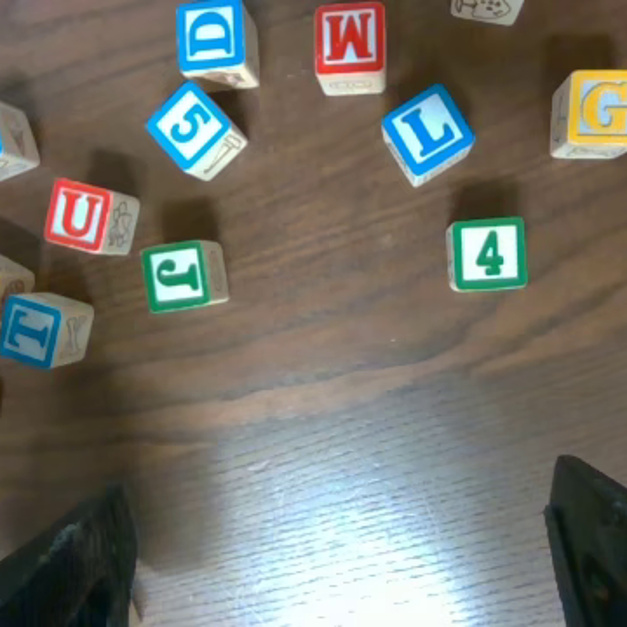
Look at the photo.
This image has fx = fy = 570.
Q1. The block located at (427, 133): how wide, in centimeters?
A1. 3.3 centimeters

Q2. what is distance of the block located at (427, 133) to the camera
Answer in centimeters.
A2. 24.0 centimeters

